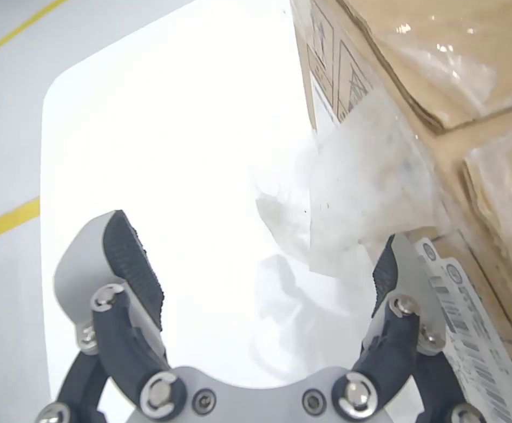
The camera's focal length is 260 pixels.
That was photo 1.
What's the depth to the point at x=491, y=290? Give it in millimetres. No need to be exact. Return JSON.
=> {"result_mm": 62}
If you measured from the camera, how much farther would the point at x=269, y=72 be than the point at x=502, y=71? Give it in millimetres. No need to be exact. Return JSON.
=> {"result_mm": 219}
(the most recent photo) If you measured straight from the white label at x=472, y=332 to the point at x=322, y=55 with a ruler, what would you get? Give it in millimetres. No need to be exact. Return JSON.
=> {"result_mm": 127}
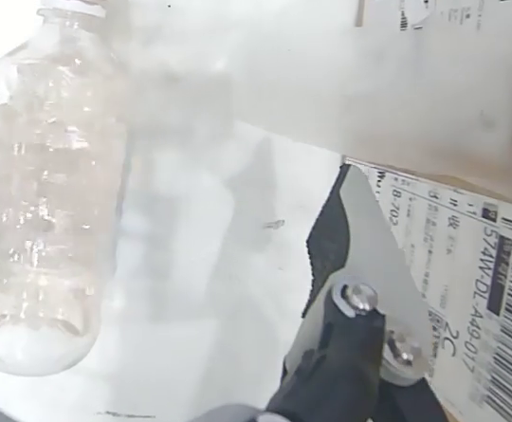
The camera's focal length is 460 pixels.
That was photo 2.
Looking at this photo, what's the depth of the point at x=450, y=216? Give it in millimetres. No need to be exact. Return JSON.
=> {"result_mm": 197}
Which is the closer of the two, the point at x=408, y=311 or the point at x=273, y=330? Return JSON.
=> {"result": "point at x=408, y=311"}
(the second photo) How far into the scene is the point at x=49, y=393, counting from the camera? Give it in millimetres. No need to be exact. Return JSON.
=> {"result_mm": 270}
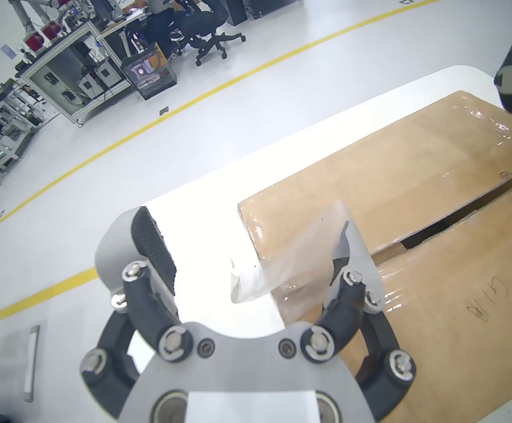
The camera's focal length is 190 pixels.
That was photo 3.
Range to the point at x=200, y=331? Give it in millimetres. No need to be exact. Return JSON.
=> {"result_mm": 63}
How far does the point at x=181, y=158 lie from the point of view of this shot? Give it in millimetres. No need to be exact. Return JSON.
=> {"result_mm": 1564}
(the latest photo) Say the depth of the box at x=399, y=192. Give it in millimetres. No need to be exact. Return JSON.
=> {"result_mm": 176}
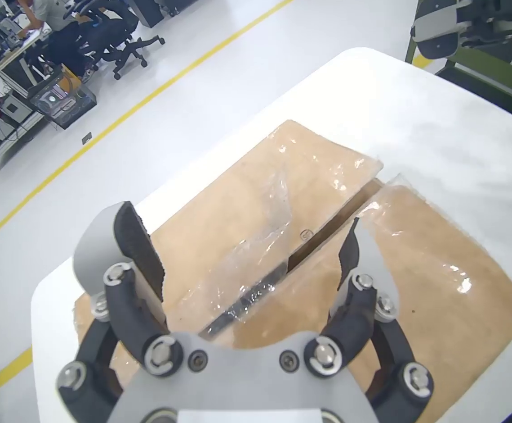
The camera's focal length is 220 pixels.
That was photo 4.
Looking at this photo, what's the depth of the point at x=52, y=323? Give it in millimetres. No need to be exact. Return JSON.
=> {"result_mm": 413}
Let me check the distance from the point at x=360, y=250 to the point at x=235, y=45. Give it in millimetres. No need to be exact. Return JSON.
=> {"result_mm": 2255}
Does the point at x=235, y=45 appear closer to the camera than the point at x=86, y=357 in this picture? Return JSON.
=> {"result": false}
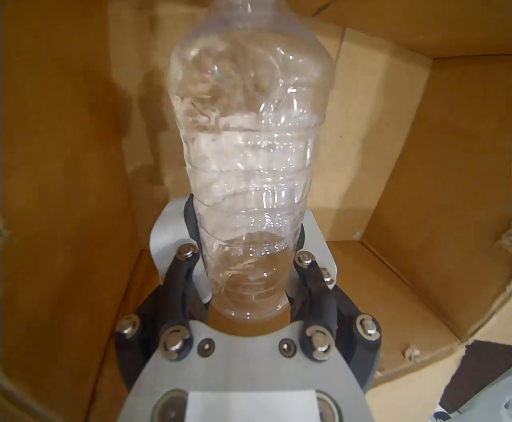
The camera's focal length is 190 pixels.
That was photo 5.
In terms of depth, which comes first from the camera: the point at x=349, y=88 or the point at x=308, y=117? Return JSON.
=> {"result": "point at x=308, y=117"}
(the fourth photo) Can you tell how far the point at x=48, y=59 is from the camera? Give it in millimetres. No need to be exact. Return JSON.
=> {"result_mm": 2050}
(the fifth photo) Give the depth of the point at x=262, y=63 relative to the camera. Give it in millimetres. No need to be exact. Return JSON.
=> {"result_mm": 62}
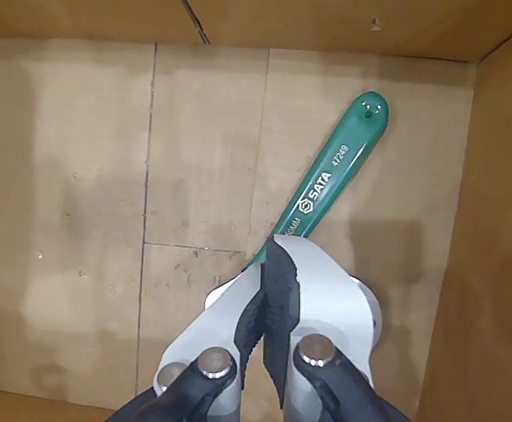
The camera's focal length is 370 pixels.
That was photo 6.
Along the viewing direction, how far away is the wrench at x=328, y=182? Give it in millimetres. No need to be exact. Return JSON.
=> {"result_mm": 195}
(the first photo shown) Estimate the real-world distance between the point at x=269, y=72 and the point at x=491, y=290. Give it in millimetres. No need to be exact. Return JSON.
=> {"result_mm": 284}
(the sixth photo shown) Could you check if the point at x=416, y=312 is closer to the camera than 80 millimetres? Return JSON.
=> {"result": false}
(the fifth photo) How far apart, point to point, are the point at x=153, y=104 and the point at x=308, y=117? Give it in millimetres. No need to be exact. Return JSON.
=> {"result_mm": 134}
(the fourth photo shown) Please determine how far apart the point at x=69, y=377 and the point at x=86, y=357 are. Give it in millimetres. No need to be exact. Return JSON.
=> {"result_mm": 9}
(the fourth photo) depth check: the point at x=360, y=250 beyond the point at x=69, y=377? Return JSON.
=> {"result": true}
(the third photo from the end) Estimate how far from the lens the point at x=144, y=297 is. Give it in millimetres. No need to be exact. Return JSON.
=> {"result_mm": 82}
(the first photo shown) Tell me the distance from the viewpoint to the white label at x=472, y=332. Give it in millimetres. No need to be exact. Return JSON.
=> {"result_mm": 80}
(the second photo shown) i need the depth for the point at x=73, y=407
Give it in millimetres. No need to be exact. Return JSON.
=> {"result_mm": 278}
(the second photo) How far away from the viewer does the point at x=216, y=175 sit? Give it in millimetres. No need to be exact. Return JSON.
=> {"result_mm": 257}
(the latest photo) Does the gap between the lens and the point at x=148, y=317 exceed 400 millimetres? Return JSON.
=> {"result": false}
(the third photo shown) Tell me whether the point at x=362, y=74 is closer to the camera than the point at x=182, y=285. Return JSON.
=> {"result": false}
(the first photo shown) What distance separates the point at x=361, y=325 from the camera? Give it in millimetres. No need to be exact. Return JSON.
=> {"result_mm": 200}
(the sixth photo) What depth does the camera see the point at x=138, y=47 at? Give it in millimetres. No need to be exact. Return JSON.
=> {"result_mm": 216}
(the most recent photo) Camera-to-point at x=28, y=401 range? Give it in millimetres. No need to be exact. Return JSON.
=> {"result_mm": 221}
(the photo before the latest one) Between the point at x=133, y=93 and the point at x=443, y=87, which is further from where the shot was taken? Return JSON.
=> {"result": "point at x=443, y=87"}
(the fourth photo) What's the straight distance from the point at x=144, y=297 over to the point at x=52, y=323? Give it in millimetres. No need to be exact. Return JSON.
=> {"result_mm": 551}
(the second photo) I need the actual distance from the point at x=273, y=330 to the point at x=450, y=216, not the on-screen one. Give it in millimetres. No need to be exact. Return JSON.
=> {"result_mm": 140}
